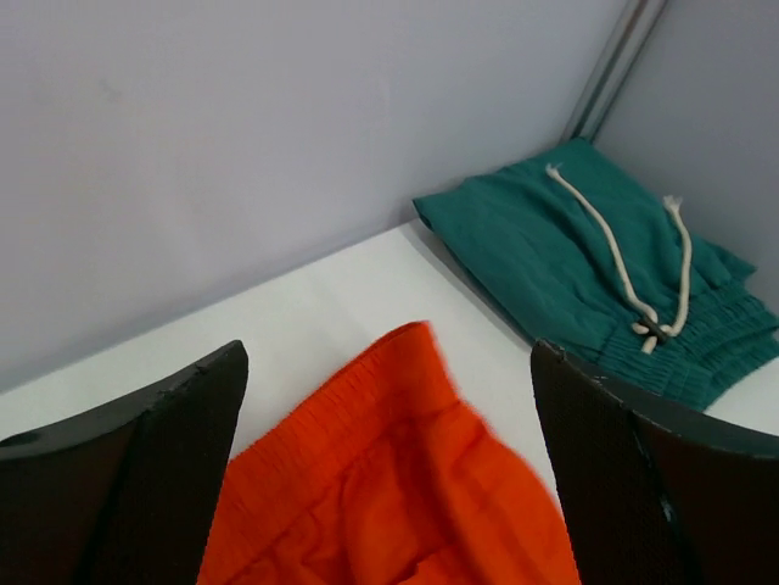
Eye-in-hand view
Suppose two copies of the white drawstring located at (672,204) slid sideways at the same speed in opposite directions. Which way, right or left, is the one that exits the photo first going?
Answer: Right
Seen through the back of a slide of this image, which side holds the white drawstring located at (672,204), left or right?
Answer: Left
